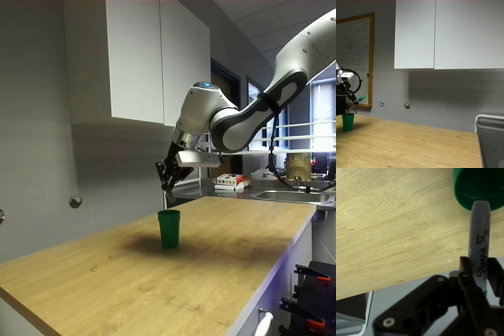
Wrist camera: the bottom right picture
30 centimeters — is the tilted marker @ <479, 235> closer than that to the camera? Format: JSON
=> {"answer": true}
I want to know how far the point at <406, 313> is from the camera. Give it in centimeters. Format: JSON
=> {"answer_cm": 8.9}
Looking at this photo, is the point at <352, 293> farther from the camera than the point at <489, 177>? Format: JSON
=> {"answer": true}
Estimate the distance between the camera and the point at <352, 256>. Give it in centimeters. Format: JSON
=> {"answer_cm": 46.4}
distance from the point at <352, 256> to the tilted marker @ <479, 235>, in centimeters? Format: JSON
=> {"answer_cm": 38.6}
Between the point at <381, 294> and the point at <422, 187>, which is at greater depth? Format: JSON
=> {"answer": "point at <381, 294>"}
